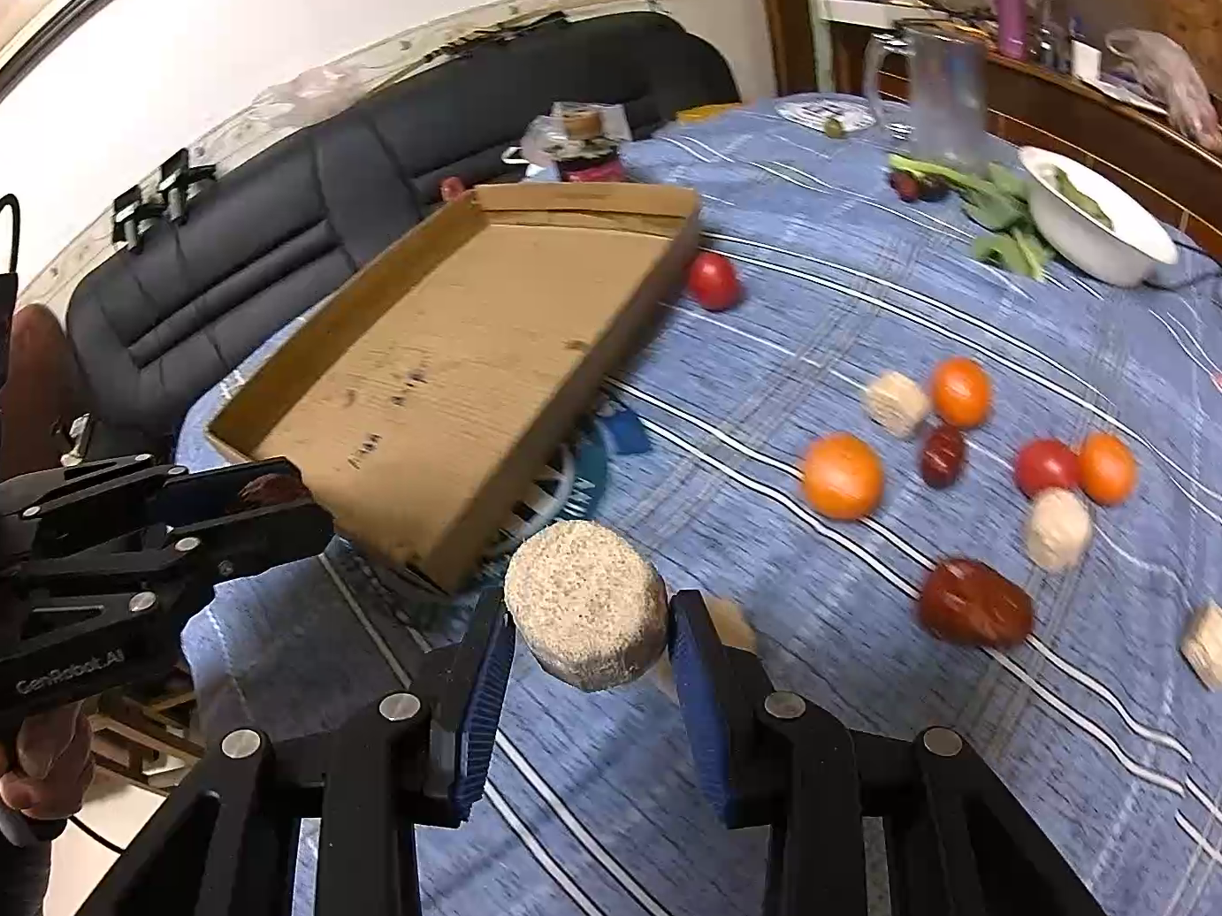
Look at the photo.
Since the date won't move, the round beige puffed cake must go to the left in the image to meet it.
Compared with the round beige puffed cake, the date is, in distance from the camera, farther.
